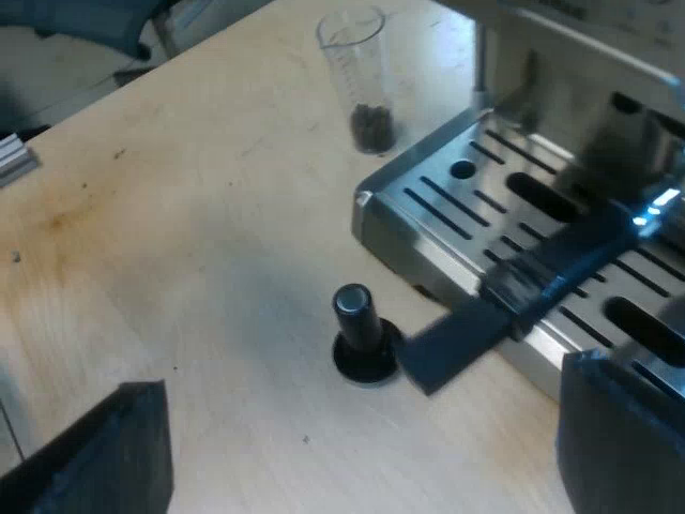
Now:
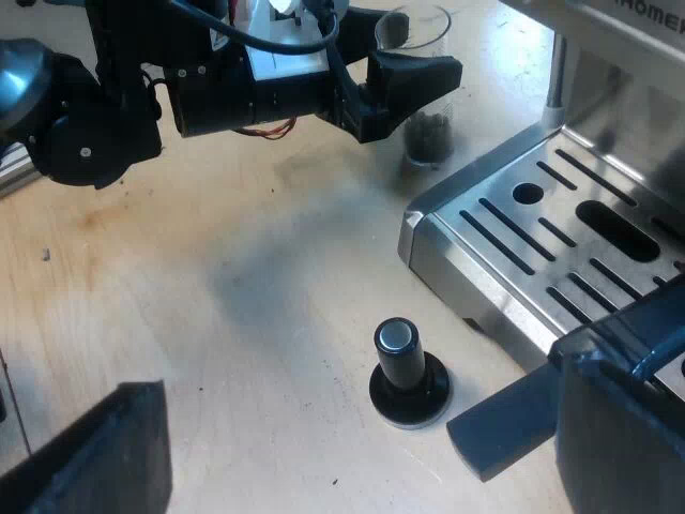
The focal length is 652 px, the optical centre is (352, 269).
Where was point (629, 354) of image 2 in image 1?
[540, 280]
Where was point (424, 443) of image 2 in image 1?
[383, 398]
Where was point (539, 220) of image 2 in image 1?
[474, 192]
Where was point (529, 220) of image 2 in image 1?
[465, 192]
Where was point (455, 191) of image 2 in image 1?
[398, 171]
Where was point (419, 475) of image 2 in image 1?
[380, 426]
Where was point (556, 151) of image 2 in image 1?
[486, 131]
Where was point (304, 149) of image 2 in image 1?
[258, 145]
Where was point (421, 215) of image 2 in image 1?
[369, 195]
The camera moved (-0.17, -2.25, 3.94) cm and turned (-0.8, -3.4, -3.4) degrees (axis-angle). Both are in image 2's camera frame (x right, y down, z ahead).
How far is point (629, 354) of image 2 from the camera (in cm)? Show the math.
Same point in image 1: (540, 280)
Lens distortion: small
Without the rotation = (540, 280) rotated by (0.8, 3.4, 3.4) degrees = (582, 284)
Disparity in y = 284 - 354 = -70 px
Pixels from centre = 284 - 269 = 15 px
Depth = (focal length × move down - pixels from centre × move ahead) / disparity = (652 × (-2.25) - 15 × 3.94) / (-70) = (-1467 - 59.1) / (-70) = -1526.1 / (-70) = 21.8 cm
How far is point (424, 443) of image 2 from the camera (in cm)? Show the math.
Same point in image 1: (383, 398)
Lens distortion: small
Without the rotation = (383, 398) rotated by (0.8, 3.4, 3.4) degrees = (414, 392)
Disparity in y = 392 - 443 = -51 px
Pixels from centre = 392 - 269 = 123 px
Depth = (focal length × move down - pixels from centre × move ahead) / disparity = (652 × (-2.25) - 123 × 3.94) / (-51) = (-1467 - 484.62) / (-51) = -1951.62 / (-51) = 38.3 cm
